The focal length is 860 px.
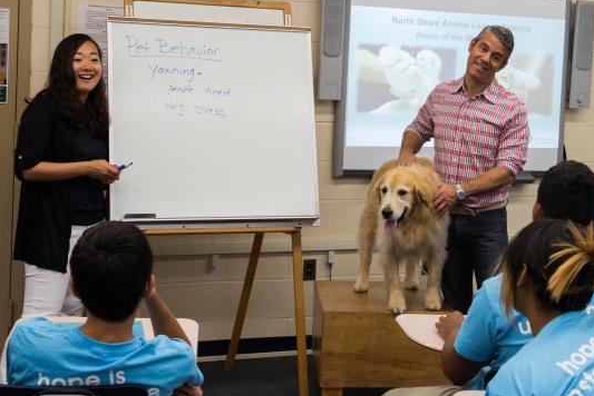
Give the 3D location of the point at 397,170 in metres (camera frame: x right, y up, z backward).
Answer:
(0.42, 0.11, -3.58)

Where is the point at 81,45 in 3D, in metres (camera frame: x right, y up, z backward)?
(-0.90, 0.64, -3.61)

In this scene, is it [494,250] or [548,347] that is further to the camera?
[494,250]

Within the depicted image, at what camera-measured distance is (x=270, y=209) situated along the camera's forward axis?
3919mm

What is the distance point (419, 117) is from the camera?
3.88 metres

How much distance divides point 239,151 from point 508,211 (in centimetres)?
189

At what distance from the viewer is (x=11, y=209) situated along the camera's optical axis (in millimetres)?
4171

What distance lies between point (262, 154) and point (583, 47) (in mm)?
2235

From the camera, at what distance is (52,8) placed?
411cm

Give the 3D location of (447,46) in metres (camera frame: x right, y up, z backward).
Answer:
(0.84, 0.85, -4.77)

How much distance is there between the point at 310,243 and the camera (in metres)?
4.68

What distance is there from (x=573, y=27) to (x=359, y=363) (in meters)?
2.51

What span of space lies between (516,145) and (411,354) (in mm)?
1027

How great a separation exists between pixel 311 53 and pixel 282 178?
2.29 ft

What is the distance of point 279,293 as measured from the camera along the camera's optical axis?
472cm

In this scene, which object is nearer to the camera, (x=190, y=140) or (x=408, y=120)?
(x=190, y=140)

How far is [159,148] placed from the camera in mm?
3776

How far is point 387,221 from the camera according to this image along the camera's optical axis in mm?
3566

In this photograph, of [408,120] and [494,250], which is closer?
[494,250]

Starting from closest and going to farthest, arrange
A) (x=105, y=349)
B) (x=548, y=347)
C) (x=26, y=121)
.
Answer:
(x=548, y=347) < (x=105, y=349) < (x=26, y=121)

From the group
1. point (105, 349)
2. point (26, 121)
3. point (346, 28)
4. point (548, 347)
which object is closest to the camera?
point (548, 347)

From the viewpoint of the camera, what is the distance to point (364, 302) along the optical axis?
390 cm

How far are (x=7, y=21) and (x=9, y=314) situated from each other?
1.40 m
